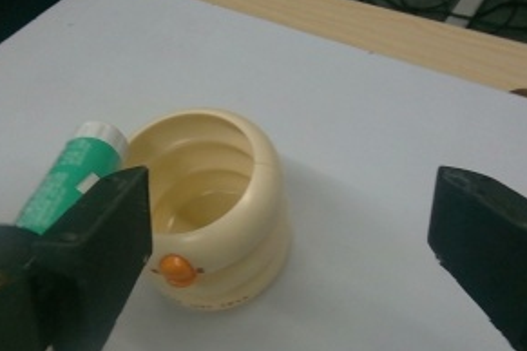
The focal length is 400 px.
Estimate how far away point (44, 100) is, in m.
0.41
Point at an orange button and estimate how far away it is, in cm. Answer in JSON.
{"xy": [176, 270], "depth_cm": 18.5}
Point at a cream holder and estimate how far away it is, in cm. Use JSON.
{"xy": [205, 152], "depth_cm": 26.6}
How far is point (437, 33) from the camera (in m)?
0.41
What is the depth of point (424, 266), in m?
0.26
